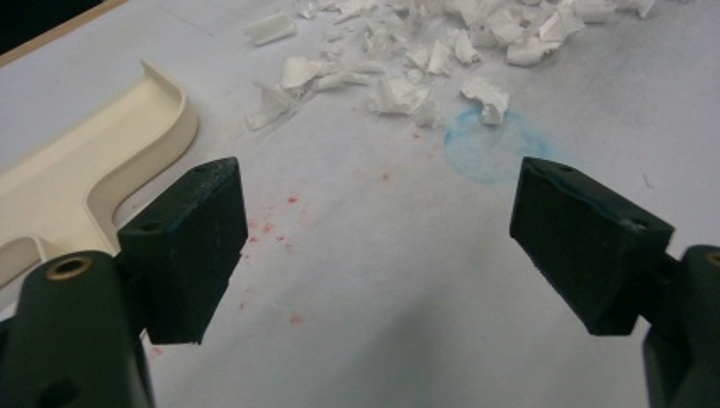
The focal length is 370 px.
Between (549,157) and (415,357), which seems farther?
(549,157)

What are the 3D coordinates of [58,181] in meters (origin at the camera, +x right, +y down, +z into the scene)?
(-0.179, -0.014, 0.217)

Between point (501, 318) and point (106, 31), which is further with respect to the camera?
point (106, 31)

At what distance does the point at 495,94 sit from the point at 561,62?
1.71 inches

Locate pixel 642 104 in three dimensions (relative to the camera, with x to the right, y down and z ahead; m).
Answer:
(0.131, -0.046, 0.170)

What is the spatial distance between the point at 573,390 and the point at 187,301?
0.114 meters

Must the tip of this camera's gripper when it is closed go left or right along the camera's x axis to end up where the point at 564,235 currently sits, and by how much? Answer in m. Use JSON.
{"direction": "right", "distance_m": 0.042}

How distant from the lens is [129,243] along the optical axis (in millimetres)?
69

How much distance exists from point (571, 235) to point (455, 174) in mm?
88

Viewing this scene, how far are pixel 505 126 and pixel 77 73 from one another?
1.072 ft

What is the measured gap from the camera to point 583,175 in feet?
0.292

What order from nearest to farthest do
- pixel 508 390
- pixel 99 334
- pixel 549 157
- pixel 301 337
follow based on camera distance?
1. pixel 99 334
2. pixel 508 390
3. pixel 301 337
4. pixel 549 157

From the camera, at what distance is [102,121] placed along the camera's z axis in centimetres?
24.3

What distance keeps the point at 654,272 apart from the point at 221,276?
0.304 ft

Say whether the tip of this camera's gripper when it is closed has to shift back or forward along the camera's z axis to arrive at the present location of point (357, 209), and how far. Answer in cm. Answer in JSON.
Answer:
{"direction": "forward", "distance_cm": 5.8}

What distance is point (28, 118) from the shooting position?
0.879ft

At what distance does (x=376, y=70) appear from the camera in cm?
22.2

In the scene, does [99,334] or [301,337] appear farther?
[301,337]

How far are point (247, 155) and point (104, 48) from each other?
220mm

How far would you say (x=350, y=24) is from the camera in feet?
0.848

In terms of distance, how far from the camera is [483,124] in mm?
181

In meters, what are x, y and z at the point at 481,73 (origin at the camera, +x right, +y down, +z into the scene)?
(0.067, -0.072, 0.202)

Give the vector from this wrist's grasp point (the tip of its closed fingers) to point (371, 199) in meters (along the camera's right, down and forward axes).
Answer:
(0.000, 0.003, 0.060)

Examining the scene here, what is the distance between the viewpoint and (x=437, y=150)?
0.177m

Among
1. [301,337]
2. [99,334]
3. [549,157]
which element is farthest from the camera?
[549,157]

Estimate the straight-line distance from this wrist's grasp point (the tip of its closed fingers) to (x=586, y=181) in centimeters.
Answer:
5.3

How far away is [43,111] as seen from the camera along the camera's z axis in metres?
0.269
